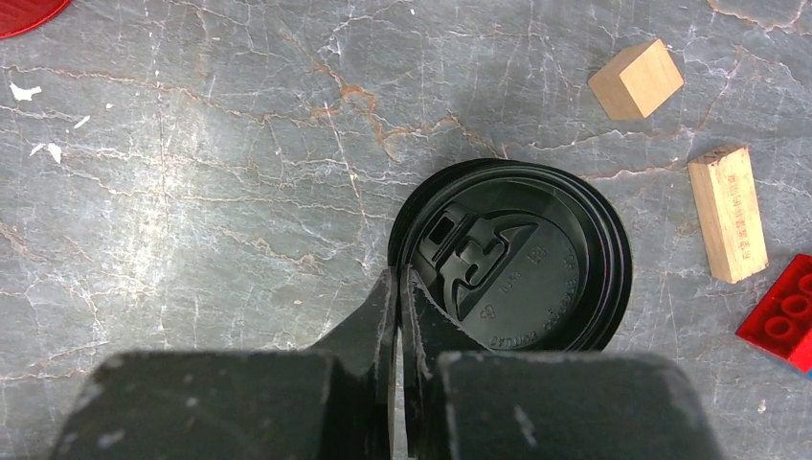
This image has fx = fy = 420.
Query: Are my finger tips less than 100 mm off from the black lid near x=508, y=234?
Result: Yes
